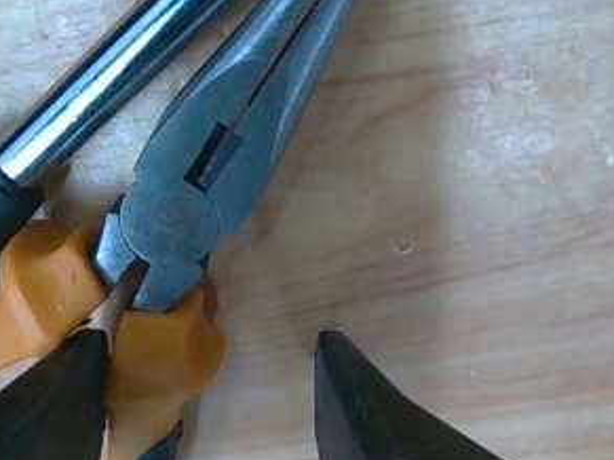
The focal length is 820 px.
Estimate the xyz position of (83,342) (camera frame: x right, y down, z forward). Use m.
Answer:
(-0.037, 0.018, 0.132)

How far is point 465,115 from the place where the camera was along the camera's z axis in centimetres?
13.4

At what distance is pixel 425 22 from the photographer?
0.13 meters

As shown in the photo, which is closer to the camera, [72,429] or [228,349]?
[72,429]

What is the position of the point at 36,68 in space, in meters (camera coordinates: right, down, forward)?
(-0.045, -0.027, 0.134)

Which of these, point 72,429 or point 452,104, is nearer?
point 72,429

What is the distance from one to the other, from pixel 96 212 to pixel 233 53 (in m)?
0.04

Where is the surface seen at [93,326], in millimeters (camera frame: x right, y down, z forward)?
(-37, 17, 140)

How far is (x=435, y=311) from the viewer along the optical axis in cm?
14.7

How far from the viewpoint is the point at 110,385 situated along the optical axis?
0.13m

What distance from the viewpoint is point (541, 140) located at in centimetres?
13.5

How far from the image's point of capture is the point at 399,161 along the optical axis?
0.450 ft

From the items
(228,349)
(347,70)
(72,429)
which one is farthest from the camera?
(228,349)

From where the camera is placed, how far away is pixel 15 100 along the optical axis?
13.6cm

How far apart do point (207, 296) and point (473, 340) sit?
0.159 feet

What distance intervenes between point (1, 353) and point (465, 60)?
0.09 metres

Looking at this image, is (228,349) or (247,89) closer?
(247,89)

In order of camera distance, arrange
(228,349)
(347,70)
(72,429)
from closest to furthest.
(72,429)
(347,70)
(228,349)

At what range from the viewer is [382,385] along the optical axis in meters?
0.12

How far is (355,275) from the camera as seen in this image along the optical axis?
0.478 feet

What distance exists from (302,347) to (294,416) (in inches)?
0.61

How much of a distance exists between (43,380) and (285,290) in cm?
4.9

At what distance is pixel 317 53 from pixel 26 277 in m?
0.06
